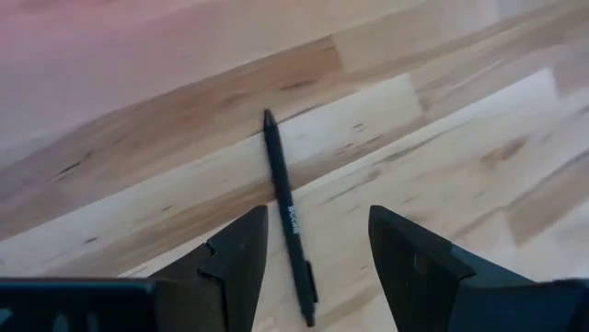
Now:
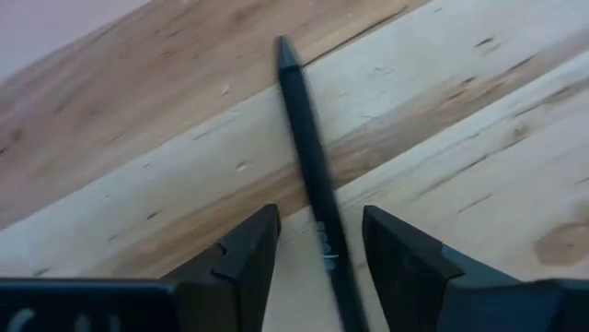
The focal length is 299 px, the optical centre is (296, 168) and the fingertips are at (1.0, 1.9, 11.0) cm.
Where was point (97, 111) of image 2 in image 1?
[139, 145]
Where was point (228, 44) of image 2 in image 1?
[222, 114]
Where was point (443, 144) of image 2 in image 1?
[334, 177]
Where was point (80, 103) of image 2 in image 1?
[130, 139]
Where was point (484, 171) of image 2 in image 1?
[355, 194]
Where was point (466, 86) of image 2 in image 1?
[347, 148]
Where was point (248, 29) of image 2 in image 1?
[233, 108]
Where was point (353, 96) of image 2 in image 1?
[289, 148]
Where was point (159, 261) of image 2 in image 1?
[166, 236]
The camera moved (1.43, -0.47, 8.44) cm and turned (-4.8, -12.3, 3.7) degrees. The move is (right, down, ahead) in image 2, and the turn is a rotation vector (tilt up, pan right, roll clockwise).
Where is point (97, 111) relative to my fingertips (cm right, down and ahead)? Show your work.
In image 1: (139, 145)
Lens distortion: small
Corrected for the turn = (139, 145) rotated by (4.8, 12.3, -3.7) degrees = (211, 130)
Disparity in x = 211 − 97 = 114 px
Pixels from centre = 211 − 296 = -85 px
Depth = (focal length × move right − pixels from centre × move ahead) / disparity = (299 × 1.43 − (-85) × 8.44) / 114 = (427.57 − (-717.4)) / 114 = 1144.97 / 114 = 10.0 cm
Right of the camera = (x − centre x) × depth / focal length = (97 − 296) × 10.0 / 299 = -6.7 cm
Down from the camera = (y − centre y) × depth / focal length = (111 − 168) × 10.0 / 299 = -1.9 cm
Offset = (right, down, depth) − fingertips = (-6.7, -1.9, 10.0) − (1.0, 1.9, 11.0) = (-7.7, -3.8, -1.0) cm
If I closed now, would that point be between the fingertips? no
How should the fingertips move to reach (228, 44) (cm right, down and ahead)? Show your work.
In image 1: (222, 114)
Lens distortion: small
Corrected for the turn = (222, 114) rotated by (4.8, 12.3, -3.7) degrees = (283, 92)
Disparity in x = 283 − 228 = 55 px
Pixels from centre = 283 − 296 = -13 px
Depth = (focal length × move right − pixels from centre × move ahead) / disparity = (299 × 1.43 − (-13) × 8.44) / 55 = (427.57 − (-109.72)) / 55 = 537.29 / 55 = 9.8 cm
Right of the camera = (x − centre x) × depth / focal length = (228 − 296) × 9.8 / 299 = -2.2 cm
Down from the camera = (y − centre y) × depth / focal length = (44 − 168) × 9.8 / 299 = -4.1 cm
Offset = (right, down, depth) − fingertips = (-2.2, -4.1, 9.8) − (1.0, 1.9, 11.0) = (-3.2, -6.0, -1.2) cm
If I closed now, would that point be between the fingertips? no
